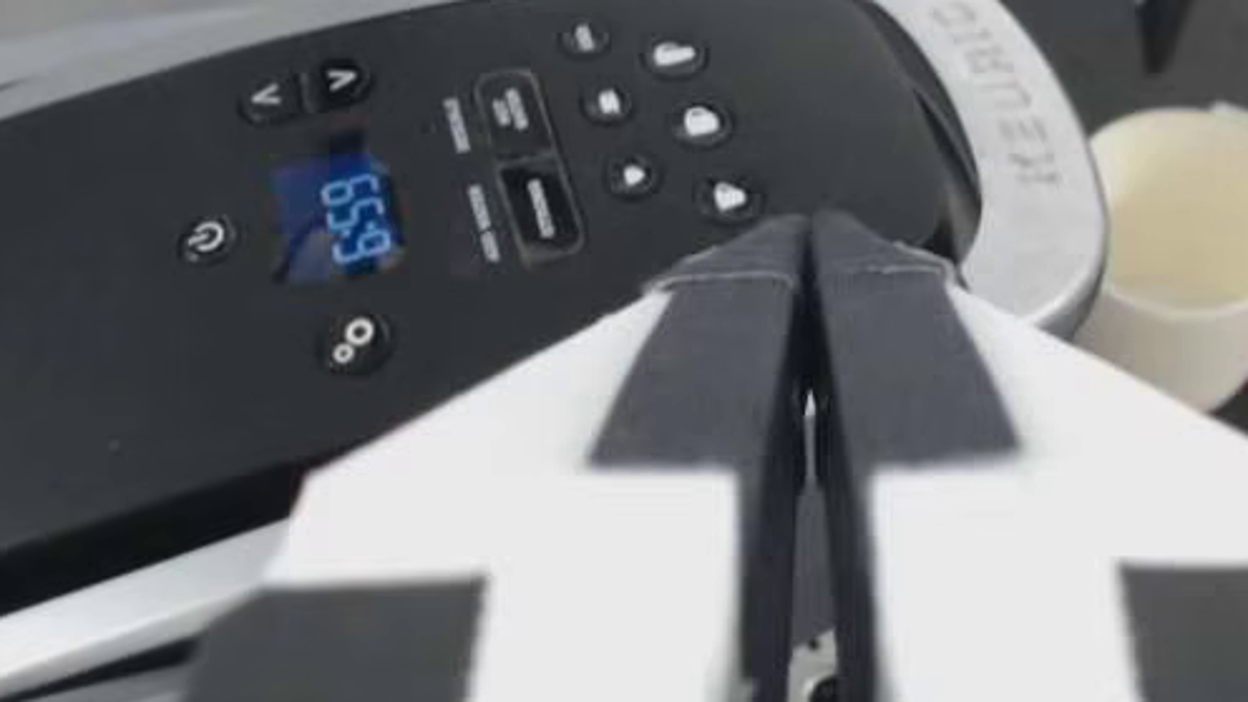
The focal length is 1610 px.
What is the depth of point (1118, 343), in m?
0.480
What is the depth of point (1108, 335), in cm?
48.0
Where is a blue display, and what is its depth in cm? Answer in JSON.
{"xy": [338, 205], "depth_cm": 24.8}
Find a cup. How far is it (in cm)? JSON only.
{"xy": [1211, 220], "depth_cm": 50.6}
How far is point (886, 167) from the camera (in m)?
0.258
